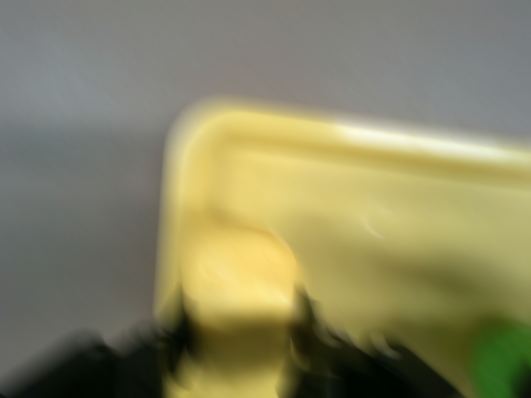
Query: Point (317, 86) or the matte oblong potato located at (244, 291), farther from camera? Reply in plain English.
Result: The more distant is point (317, 86).
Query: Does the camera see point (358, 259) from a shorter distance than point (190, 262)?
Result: nope
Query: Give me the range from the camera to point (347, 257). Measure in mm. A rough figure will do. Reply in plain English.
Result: Estimated at 233 mm.
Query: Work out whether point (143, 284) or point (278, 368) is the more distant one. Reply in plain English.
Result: Point (143, 284) is deeper.
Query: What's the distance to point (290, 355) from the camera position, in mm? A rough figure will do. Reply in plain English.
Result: Depth: 128 mm.
